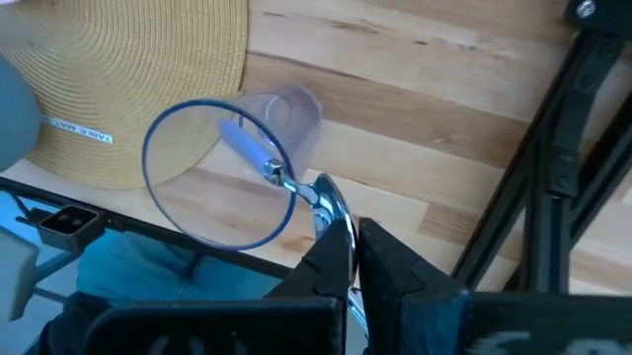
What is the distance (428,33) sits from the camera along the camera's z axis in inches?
10.06

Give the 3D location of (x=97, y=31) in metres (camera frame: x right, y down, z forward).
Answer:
(-0.212, -0.139, 0.299)

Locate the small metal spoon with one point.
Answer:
[285, 182]

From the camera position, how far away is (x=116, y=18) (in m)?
0.292

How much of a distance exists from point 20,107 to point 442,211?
417 millimetres

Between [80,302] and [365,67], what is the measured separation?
738 mm

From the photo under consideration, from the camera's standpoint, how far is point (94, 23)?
11.68 inches

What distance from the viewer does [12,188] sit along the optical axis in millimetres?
403

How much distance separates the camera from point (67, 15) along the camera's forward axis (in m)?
0.298

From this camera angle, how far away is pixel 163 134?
33.3cm

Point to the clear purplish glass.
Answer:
(232, 169)

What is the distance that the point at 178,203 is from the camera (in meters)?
0.370

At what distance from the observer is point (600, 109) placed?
0.825 feet

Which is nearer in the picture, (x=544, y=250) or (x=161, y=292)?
(x=544, y=250)

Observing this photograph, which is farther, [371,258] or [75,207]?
[75,207]

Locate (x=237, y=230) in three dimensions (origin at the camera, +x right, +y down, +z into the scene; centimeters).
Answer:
(-9.8, 6.0, 37.2)

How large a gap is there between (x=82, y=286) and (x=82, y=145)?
49.3cm

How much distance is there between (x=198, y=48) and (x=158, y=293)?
564 mm

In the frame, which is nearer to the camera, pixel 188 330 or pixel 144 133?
pixel 188 330
